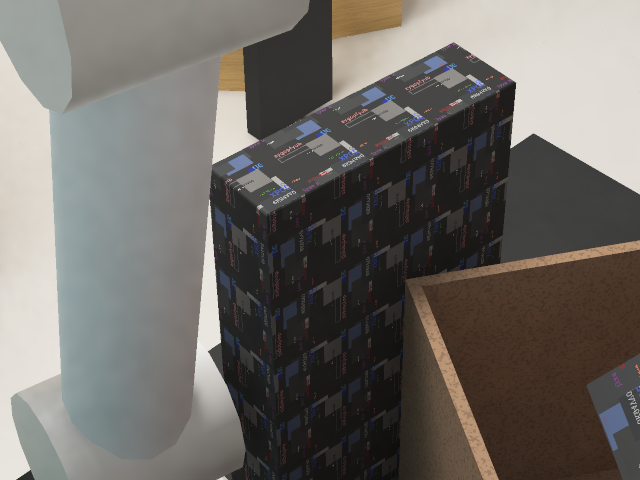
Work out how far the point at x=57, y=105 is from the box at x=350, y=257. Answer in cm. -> approximately 32.5 cm
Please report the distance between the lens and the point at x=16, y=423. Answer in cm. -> approximately 101.2 cm
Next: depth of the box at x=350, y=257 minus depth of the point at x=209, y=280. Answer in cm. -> approximately -125.8 cm
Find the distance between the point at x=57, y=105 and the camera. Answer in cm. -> approximately 66.1 cm
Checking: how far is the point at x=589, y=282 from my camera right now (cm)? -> approximately 99.6 cm
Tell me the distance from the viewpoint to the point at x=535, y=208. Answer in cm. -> approximately 135.1 cm
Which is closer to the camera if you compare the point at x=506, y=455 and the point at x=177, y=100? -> the point at x=177, y=100
